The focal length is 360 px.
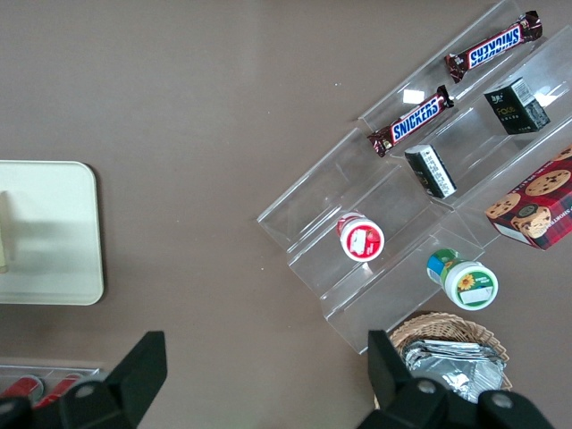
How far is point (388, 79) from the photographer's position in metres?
0.575

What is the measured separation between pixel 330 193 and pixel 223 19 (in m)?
0.326

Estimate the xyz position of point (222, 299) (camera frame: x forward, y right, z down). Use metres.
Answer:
(0.647, -0.127, 0.161)

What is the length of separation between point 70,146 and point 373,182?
515mm

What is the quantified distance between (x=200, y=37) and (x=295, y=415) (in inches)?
27.41

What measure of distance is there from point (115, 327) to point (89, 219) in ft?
0.682

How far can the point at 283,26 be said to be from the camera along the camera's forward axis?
562 mm

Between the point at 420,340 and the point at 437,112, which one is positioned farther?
the point at 420,340

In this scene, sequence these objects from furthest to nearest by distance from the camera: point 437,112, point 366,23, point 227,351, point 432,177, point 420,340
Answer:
point 227,351, point 420,340, point 366,23, point 437,112, point 432,177

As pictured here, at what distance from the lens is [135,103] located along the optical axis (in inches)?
23.20

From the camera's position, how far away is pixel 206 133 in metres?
0.595

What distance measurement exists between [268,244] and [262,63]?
0.992 feet

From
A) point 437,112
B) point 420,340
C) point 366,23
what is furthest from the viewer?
point 420,340

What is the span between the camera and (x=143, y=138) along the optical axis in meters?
0.599

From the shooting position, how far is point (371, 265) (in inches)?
21.16

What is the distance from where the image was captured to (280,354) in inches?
26.12

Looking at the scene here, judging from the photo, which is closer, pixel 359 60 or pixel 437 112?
pixel 437 112

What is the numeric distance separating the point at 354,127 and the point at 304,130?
0.083 m

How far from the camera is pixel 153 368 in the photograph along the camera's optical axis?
128 millimetres

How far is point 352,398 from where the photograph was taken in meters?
0.679

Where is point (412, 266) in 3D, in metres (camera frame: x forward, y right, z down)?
(0.506, 0.172, 0.078)

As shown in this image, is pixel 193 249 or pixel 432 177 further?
pixel 193 249

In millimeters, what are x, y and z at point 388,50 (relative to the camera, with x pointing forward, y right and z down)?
(567, 154, -257)
